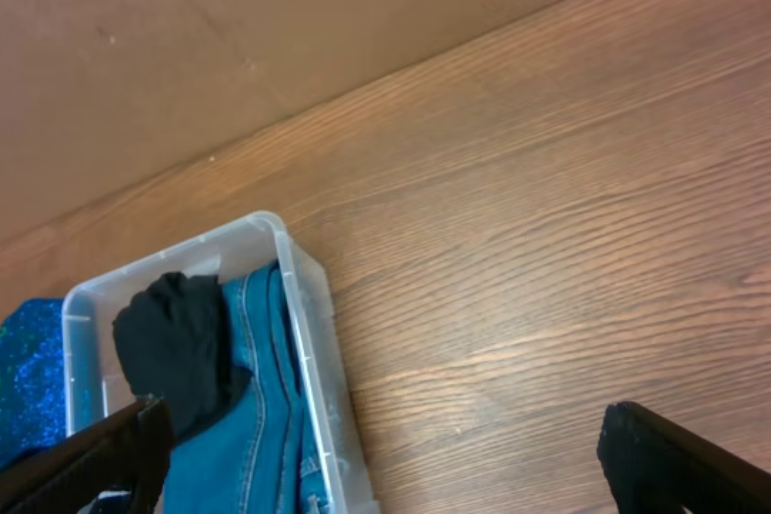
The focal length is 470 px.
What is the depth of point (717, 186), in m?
0.462
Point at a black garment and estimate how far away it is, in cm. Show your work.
Position in the image: (172, 344)
Edge pixels: (155, 282), (205, 429)
Span in pixels = √((205 − 155)² + (429 − 282)²) = 155 px
Actual span ≈ 16.4 cm
Distance from the camera = focal length × actual span ÷ span in pixels = 470 × 16.4 ÷ 155 = 49.7 cm
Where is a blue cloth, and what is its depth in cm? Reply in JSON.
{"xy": [239, 473], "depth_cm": 46.4}
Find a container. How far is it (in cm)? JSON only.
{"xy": [226, 252], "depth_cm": 48.8}
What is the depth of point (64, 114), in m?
0.557
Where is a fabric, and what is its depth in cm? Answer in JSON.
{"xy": [16, 397], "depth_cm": 58.6}
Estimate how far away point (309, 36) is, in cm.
53.7
